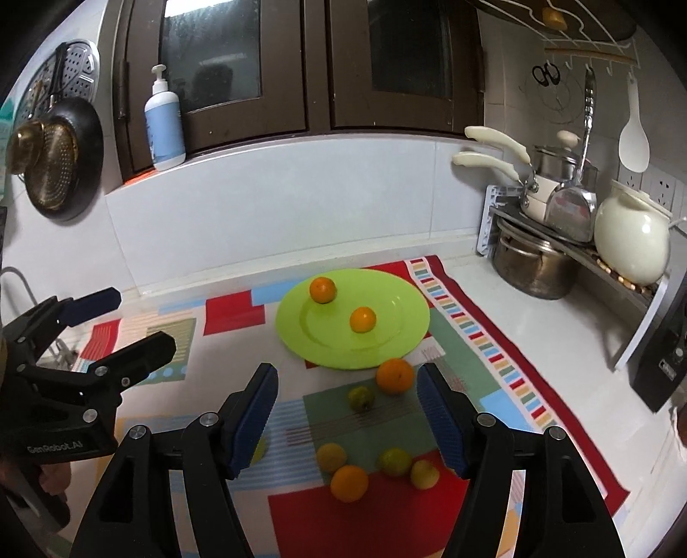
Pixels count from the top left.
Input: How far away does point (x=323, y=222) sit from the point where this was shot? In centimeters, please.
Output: Point (x=323, y=222) sits about 44.1 cm away.
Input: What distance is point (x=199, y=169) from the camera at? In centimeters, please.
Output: Around 32.6 cm.
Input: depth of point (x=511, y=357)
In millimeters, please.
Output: It's roughly 307 mm from the lens.
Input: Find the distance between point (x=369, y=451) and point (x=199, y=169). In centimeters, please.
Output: Around 43.7 cm.
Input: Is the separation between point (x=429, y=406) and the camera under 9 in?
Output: Yes.
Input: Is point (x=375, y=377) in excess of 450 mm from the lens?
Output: No.
